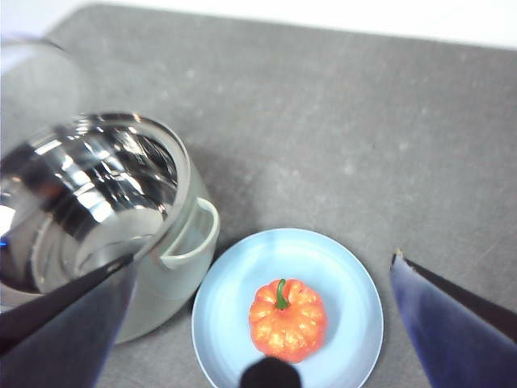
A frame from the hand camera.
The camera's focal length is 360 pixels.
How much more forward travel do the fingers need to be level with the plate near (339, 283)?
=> 9.2 inches
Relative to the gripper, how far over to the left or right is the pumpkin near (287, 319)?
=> Right 0.9 inches
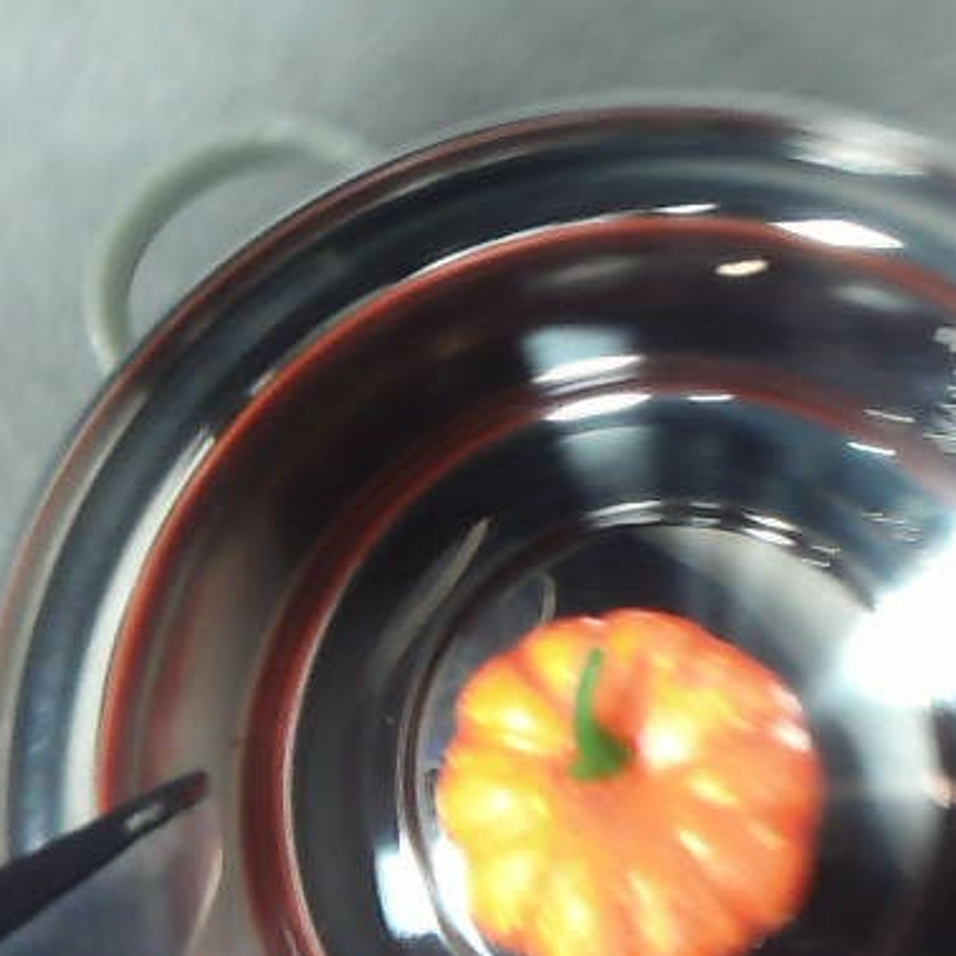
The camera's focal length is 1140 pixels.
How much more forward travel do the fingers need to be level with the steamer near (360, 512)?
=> 5.0 inches
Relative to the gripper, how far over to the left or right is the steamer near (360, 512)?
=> Left 2.2 inches
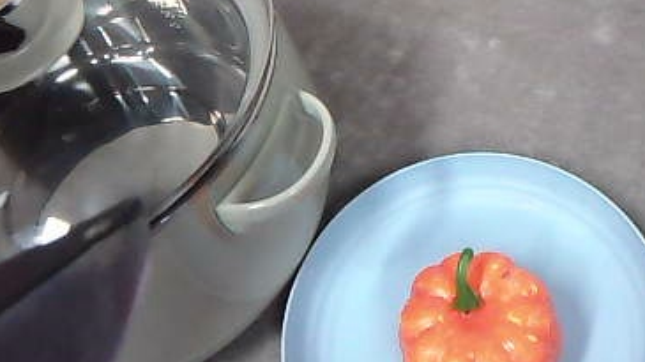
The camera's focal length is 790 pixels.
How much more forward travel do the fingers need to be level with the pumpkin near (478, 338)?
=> 7.1 inches
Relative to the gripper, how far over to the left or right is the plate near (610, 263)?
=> Right 3.9 inches
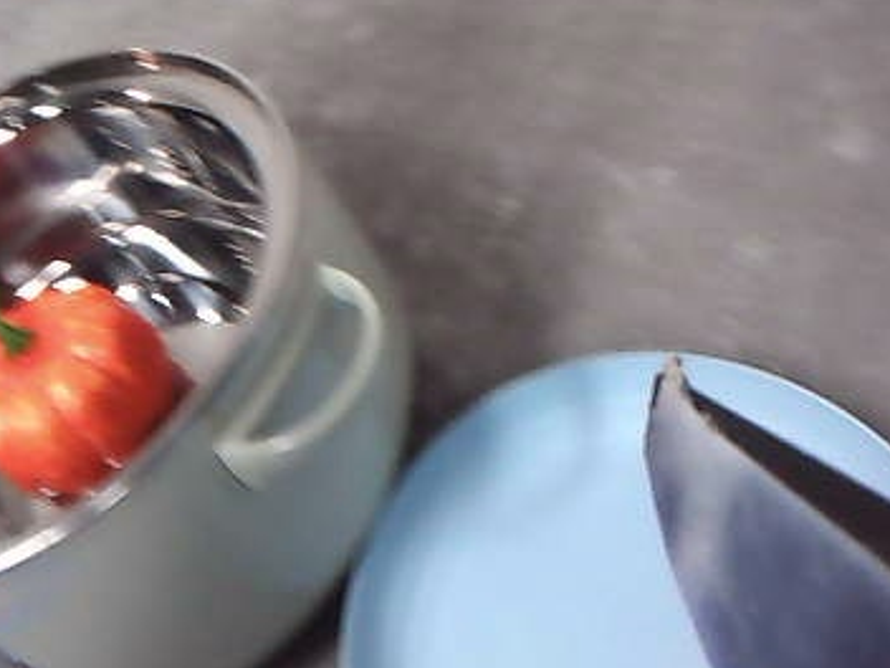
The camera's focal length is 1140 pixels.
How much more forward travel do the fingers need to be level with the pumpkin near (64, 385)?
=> 9.5 inches
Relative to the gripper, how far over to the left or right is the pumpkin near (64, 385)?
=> Left 3.5 inches
